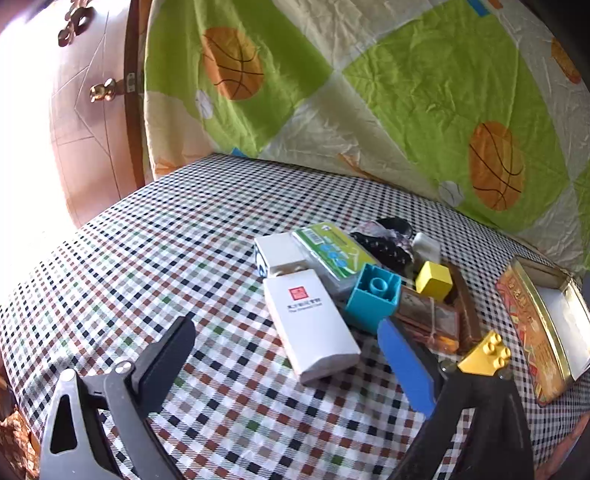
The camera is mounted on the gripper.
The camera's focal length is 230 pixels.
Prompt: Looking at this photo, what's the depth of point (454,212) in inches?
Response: About 15.3 in.

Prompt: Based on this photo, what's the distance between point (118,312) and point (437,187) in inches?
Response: About 20.0 in.

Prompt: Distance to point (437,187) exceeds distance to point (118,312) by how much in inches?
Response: About 9.0 in.

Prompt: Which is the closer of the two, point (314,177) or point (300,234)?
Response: Point (300,234).

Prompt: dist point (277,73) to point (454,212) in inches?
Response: About 17.0 in.

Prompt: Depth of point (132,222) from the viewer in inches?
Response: About 9.7 in.

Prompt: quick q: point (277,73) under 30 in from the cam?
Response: Yes.

